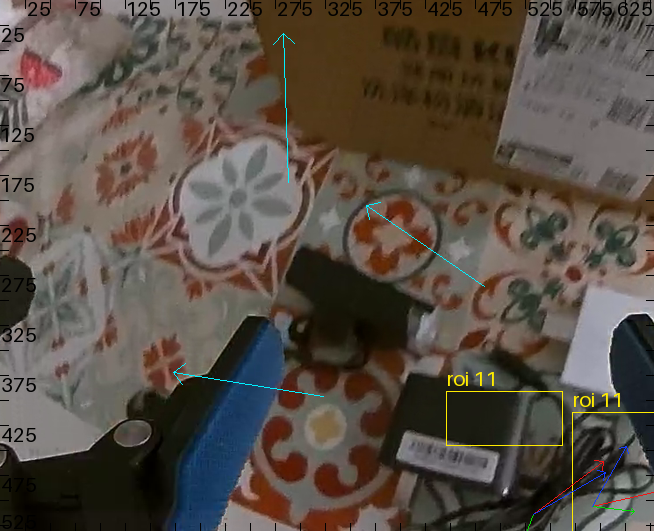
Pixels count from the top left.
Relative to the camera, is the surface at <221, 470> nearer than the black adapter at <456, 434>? Yes
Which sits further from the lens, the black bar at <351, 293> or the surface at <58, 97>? Of the surface at <58, 97> and the black bar at <351, 293>, the camera is farther from the surface at <58, 97>.
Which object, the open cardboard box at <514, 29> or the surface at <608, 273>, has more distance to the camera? Of the pair the open cardboard box at <514, 29> and the surface at <608, 273>, the one farther out is the surface at <608, 273>.
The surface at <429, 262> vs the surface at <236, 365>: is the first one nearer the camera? No
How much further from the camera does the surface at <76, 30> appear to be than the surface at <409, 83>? From the camera, the surface at <76, 30> is more distant than the surface at <409, 83> by 12.9 cm.
